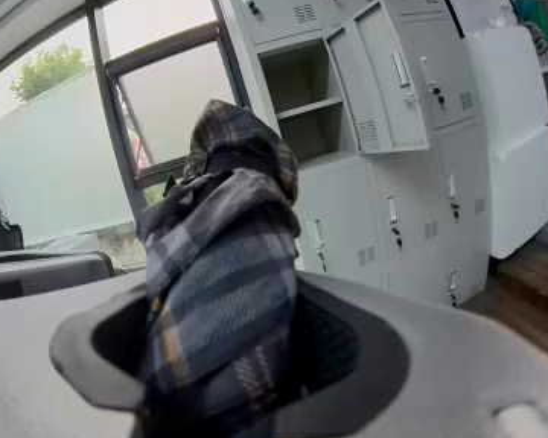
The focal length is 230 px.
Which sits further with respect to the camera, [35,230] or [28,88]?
[35,230]

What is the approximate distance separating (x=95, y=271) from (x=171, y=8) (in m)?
1.926

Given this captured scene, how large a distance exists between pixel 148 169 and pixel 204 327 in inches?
63.34

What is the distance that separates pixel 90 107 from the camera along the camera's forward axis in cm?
122.7

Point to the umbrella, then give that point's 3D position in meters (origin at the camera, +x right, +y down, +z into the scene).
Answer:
[219, 245], at (-0.019, 0.010, 0.081)

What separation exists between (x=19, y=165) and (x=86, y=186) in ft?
2.883

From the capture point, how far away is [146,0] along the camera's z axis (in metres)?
1.041

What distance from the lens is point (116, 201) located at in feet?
4.922

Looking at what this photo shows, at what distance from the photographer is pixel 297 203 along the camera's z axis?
0.817m

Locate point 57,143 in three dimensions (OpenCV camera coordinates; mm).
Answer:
(-1753, -524, 1282)

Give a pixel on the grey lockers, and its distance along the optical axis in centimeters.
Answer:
(402, 61), 50.1 centimeters

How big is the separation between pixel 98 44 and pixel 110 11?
38.6 centimetres

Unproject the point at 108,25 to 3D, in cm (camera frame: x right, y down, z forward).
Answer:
(-124.9, -147.3, 106.1)

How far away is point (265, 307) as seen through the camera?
0.087 m

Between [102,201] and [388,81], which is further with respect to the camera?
[102,201]

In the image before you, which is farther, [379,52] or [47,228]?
[47,228]

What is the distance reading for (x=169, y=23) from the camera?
1.142 meters

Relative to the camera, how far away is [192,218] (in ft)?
0.270

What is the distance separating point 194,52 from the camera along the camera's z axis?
125.2 cm
